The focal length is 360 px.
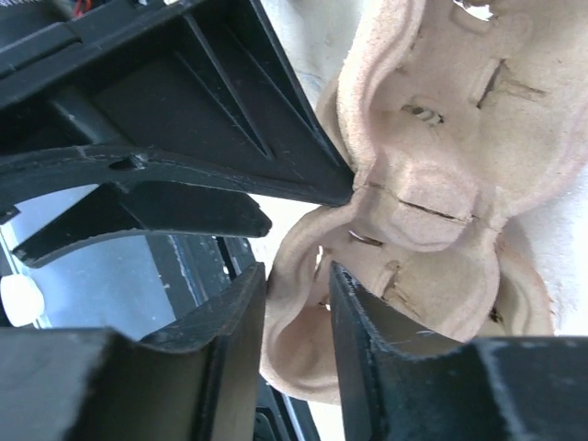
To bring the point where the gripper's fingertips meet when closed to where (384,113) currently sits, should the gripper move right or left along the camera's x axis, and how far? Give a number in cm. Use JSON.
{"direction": "right", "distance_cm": 3.6}

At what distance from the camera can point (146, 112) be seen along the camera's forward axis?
10.2 centimetres

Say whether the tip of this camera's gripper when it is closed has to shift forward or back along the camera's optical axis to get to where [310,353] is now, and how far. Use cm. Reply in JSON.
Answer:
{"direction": "forward", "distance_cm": 3.2}

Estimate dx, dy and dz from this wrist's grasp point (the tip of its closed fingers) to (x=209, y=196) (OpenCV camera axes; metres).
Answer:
(-0.050, -0.034, 0.051)

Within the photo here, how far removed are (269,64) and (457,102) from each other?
0.295ft

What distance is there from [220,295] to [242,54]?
0.258ft

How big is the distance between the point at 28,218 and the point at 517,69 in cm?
72.6

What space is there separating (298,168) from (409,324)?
0.07m

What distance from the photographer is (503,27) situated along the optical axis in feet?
0.48

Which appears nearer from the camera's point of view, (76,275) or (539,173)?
(539,173)

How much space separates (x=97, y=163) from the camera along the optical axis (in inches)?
3.48

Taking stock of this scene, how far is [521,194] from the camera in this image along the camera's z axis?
15.0 centimetres

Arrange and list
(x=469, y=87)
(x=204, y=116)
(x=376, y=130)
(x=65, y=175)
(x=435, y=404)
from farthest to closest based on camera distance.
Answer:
1. (x=469, y=87)
2. (x=376, y=130)
3. (x=204, y=116)
4. (x=65, y=175)
5. (x=435, y=404)

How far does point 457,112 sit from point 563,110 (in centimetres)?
4.0

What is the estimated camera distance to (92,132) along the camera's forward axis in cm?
8.8

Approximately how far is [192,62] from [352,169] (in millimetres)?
66

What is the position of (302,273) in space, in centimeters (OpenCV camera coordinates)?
(0.1, 1.9, 14.9)

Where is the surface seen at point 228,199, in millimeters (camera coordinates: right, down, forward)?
(-41, -15, 205)

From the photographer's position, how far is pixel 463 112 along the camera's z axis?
16.2cm

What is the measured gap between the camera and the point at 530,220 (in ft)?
0.72

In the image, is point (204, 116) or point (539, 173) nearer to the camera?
point (204, 116)

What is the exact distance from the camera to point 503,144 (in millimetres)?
155

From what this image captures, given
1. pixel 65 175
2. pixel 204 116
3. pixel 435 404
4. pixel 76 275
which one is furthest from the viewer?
pixel 76 275

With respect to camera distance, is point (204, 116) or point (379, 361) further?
point (204, 116)

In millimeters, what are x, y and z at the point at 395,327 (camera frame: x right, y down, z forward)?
(21, 23, 80)

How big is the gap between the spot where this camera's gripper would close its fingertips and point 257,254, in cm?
20.7

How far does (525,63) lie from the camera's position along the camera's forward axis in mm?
146
